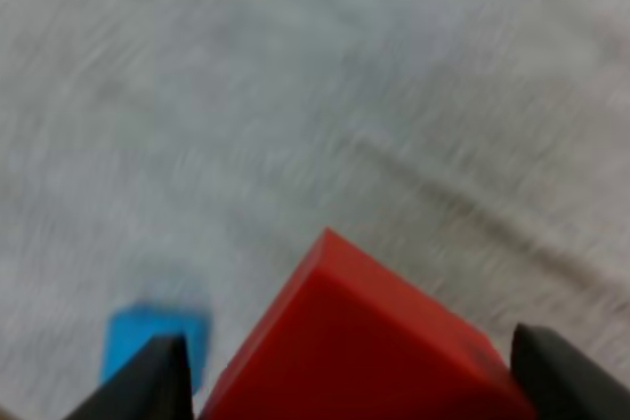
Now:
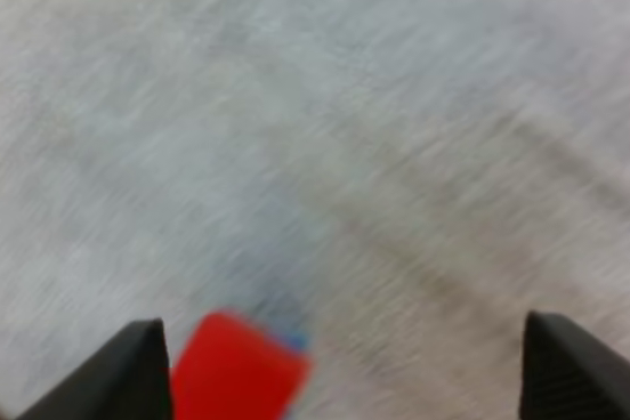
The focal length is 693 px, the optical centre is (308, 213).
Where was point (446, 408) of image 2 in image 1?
hidden
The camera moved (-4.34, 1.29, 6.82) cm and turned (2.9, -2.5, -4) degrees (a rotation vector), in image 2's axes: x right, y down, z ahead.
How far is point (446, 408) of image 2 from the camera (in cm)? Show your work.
Same point in image 1: hidden, so can't triangulate
Estimated depth: about 28.9 cm
